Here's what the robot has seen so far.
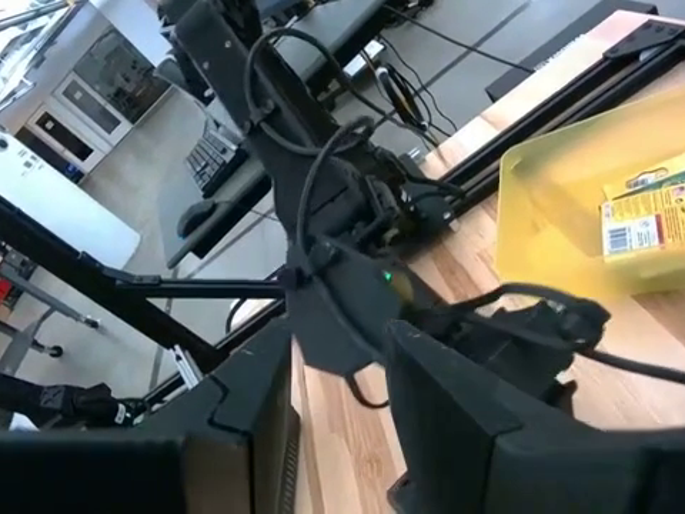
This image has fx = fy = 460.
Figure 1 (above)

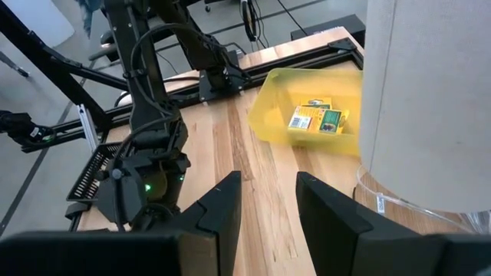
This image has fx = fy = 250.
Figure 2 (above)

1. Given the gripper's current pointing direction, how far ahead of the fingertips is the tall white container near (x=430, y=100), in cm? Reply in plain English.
Looks like 6 cm.
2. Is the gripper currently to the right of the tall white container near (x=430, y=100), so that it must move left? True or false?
False.
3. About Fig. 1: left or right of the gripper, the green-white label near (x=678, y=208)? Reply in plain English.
Right, I think.
